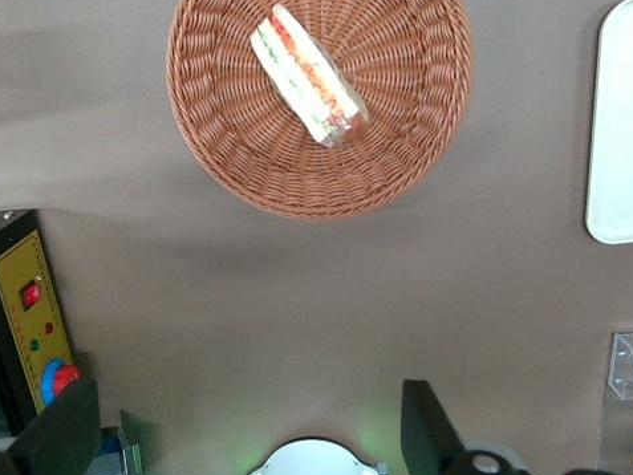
- depth from camera for the sandwich at (309, 77)
(in inches) A rough figure will do. Tell me briefly.
- Depth: 18 in.
- If I'm looking through this camera, how far away is the basket at (212, 151)? (in inches) A rough figure will do. Tell me briefly.
- Depth: 21 in.
- Which object has the greater depth, the spot at (431, 413) or the spot at (48, 51)? Tell me briefly.
- The spot at (48, 51), I'd say.
